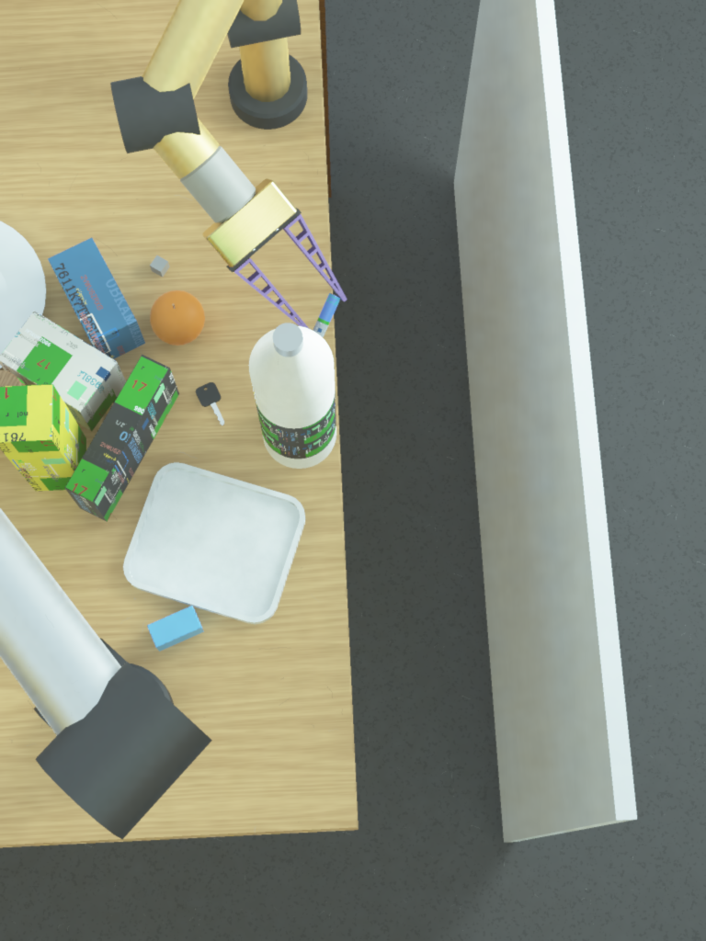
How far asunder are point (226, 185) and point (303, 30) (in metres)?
0.414

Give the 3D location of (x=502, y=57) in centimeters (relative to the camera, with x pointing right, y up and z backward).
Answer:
(20.2, 55.9, -187.4)

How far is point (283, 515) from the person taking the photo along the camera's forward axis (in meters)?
1.628

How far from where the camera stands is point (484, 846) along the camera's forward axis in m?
2.303

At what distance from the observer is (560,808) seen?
5.471ft

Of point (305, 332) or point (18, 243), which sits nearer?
point (305, 332)

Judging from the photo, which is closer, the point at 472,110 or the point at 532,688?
the point at 532,688

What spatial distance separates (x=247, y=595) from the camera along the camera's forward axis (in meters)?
1.601

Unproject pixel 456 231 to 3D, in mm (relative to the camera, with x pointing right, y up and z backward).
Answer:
(195, 452, -2616)

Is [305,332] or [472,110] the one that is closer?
[305,332]

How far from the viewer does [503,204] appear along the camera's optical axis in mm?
1935

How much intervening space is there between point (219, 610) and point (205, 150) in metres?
0.514

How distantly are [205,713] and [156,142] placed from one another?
633mm

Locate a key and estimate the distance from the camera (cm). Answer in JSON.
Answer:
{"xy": [210, 398], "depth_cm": 166.8}

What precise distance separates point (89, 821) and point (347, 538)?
0.996 metres

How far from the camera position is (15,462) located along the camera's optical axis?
5.002ft

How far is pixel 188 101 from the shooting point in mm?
1461

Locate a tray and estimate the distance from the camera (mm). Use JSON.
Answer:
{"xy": [214, 543], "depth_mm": 1618}

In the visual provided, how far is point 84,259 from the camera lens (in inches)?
64.68
